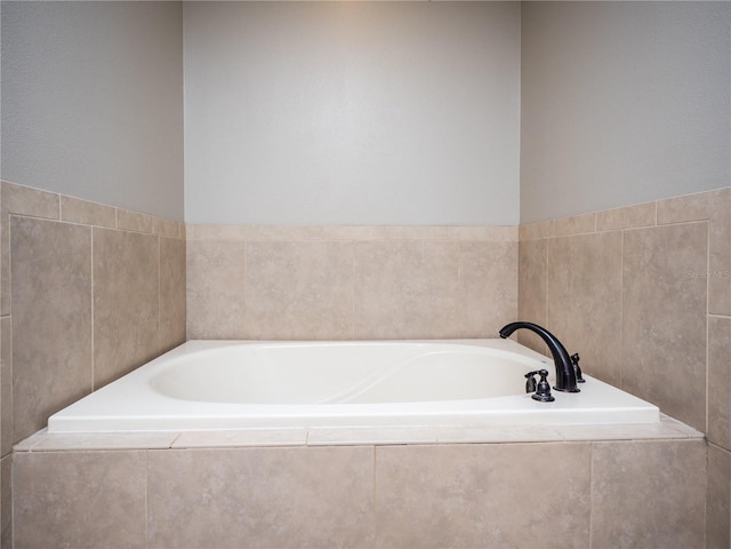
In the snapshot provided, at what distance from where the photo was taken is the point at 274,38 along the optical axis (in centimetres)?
201

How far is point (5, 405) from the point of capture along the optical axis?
888 mm

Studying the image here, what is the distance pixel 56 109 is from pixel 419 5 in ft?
5.62

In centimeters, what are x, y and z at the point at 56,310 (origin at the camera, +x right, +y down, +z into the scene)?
(-82, 10, 108)

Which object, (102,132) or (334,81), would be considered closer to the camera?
(102,132)

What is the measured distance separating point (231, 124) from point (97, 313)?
1157 millimetres

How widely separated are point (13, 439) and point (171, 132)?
4.63ft

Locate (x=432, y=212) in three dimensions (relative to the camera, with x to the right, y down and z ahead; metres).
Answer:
(0.34, -0.32, 2.08)

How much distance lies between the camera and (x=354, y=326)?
2.05 metres

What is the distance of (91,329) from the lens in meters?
1.24

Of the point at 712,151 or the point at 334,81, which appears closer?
the point at 712,151

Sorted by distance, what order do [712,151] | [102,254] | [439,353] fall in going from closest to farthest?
[712,151] → [102,254] → [439,353]

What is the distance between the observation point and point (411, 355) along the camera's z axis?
1880mm

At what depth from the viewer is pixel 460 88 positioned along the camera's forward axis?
2.07 metres

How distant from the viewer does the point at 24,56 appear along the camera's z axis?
0.97 m

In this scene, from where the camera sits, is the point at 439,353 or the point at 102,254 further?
the point at 439,353

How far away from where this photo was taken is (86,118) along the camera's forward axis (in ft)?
4.02

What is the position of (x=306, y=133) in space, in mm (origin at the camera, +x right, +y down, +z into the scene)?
(-294, -705, 2033)

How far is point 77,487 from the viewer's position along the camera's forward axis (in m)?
0.87

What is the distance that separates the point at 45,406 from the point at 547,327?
70.0 inches

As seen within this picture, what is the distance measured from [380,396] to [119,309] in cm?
109

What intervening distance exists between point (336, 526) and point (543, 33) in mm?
2093

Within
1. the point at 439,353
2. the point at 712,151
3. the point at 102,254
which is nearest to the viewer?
the point at 712,151
